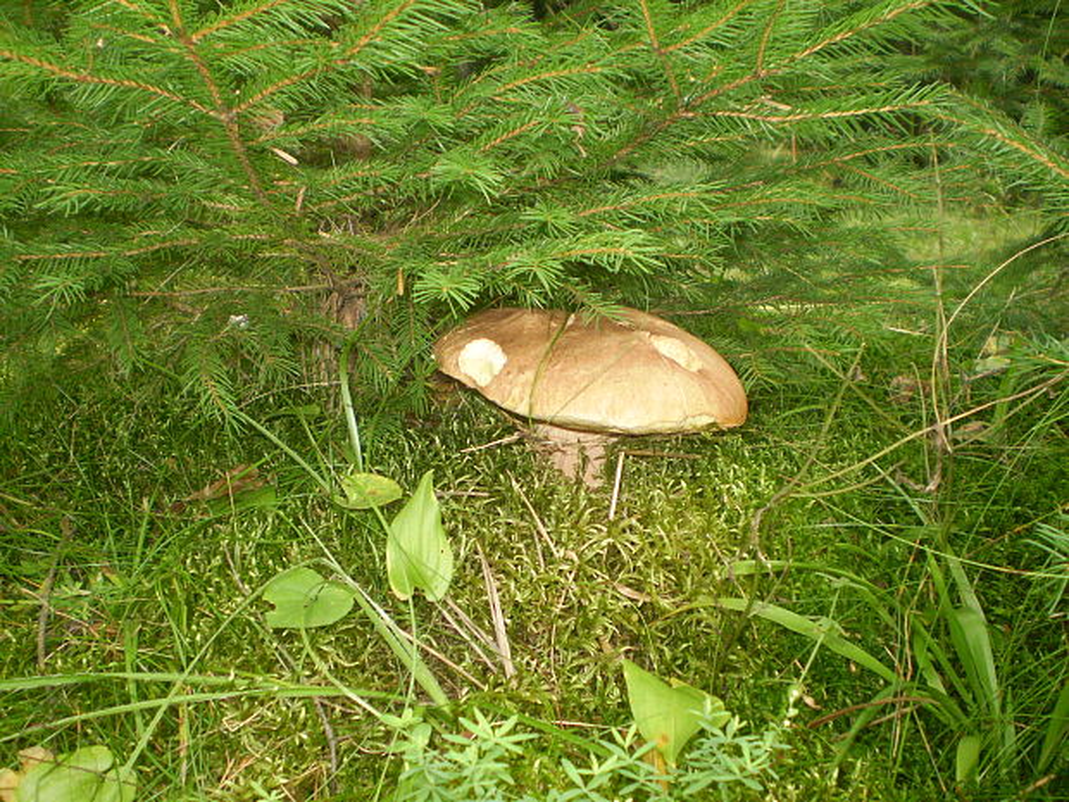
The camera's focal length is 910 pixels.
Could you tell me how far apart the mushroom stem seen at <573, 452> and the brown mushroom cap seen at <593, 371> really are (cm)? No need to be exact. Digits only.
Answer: 8
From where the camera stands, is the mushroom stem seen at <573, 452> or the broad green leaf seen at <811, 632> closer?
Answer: broad green leaf
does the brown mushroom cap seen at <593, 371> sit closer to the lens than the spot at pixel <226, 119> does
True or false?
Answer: False.
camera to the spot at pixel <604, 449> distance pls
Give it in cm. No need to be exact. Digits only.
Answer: 46
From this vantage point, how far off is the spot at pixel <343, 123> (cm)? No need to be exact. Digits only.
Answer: 30
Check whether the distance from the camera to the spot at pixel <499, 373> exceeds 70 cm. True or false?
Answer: False.
